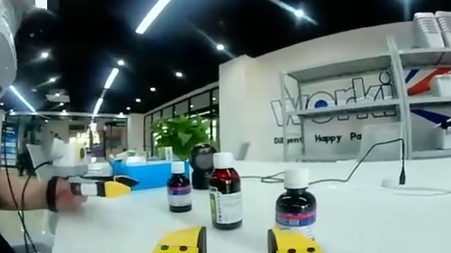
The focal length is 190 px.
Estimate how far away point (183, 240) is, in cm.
8.6
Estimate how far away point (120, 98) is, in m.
5.268
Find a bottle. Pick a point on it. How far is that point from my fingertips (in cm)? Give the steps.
Where the fingertips would meet: pixel (259, 215), depth ~ 12.8 cm
Bottle: pixel (224, 180), depth ~ 26.7 cm
Forward = object depth - fingertip depth = 26.7 - 12.8 = 13.9 cm
Right of the fingertips ~ -3.8 cm
Down from the fingertips ~ 0.7 cm
Straight-line distance = sqrt(forward**2 + right**2 + down**2) = sqrt(13.9**2 + (-3.8)**2 + 0.7**2) = 14.4 cm
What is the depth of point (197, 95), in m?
5.099
